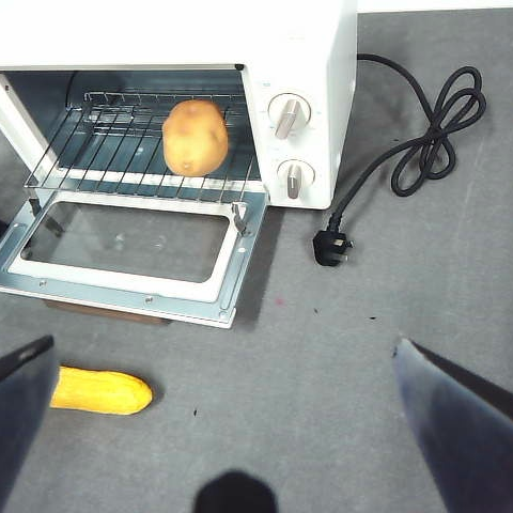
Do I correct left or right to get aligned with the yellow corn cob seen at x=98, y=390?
Left
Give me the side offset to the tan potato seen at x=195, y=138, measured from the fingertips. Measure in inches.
1.2 in left
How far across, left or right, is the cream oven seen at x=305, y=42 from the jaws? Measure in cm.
6.1 cm right
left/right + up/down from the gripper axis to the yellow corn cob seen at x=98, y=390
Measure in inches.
4.4 in left; 7.6 in down
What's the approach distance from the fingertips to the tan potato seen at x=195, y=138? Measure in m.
0.339 m
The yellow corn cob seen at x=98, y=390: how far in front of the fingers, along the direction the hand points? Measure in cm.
23.7 cm
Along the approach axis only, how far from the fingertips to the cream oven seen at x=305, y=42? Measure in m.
0.298 m
